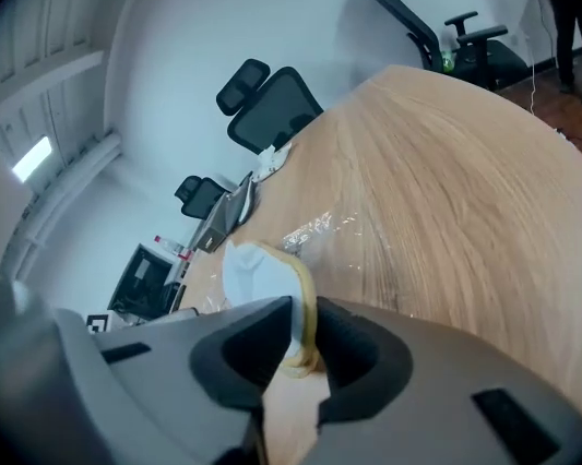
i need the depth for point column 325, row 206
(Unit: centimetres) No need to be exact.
22 cm
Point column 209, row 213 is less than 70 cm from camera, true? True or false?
false
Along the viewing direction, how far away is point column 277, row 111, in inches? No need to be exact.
31 in
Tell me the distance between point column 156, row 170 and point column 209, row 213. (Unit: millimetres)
1279 mm
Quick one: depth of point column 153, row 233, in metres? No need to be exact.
2.25 m
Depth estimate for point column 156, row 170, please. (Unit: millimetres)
1896 mm
